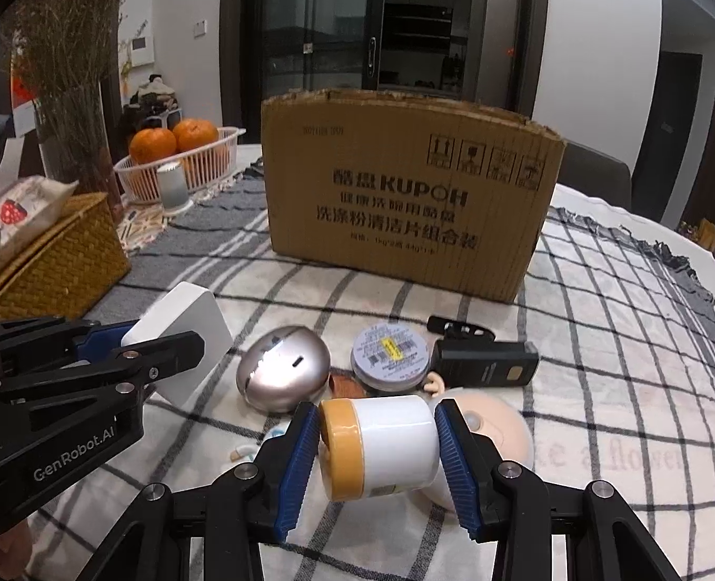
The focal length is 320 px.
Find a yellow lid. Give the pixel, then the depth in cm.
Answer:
(344, 450), 9.4 cm

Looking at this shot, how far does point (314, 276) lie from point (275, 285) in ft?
0.117

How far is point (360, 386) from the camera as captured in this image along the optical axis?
0.196 m

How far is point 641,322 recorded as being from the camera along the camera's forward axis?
0.823 feet

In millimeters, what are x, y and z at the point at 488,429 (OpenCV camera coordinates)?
(63, 67, 138)

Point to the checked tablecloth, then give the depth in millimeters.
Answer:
[608,384], 192 millimeters

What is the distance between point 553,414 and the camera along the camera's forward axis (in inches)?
6.94

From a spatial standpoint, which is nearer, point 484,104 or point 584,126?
point 584,126

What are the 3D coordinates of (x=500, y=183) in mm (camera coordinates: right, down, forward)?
(97, -76, 201)

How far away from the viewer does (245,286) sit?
278 mm

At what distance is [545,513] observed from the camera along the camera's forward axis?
0.166 ft

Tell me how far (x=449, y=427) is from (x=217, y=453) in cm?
13.7

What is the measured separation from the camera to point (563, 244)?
0.369 meters

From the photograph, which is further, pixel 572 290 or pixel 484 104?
pixel 484 104

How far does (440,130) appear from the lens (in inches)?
7.62

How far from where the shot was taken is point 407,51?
2842 millimetres

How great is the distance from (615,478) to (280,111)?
35.1 cm

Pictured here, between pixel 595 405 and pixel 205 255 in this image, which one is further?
pixel 205 255

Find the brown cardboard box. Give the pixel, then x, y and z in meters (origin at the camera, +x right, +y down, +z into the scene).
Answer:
[408, 195], at (0.037, -0.071, 0.231)

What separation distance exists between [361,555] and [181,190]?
477 millimetres
